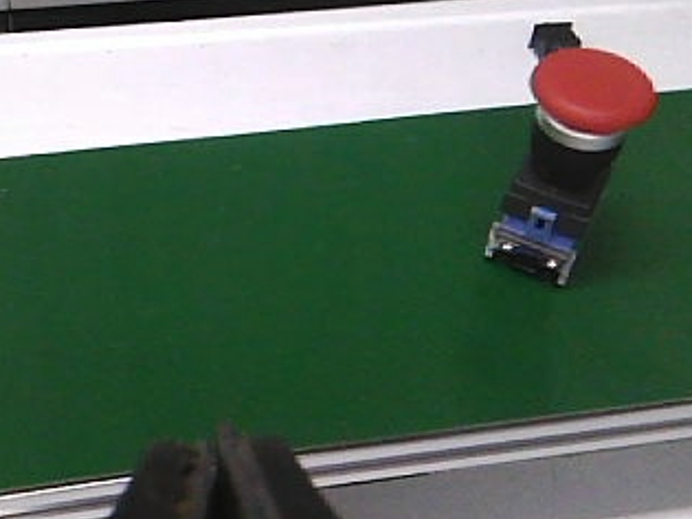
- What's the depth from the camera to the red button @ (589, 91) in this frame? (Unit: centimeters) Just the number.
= 31.9
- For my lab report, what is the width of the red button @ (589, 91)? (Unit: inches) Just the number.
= 1.3
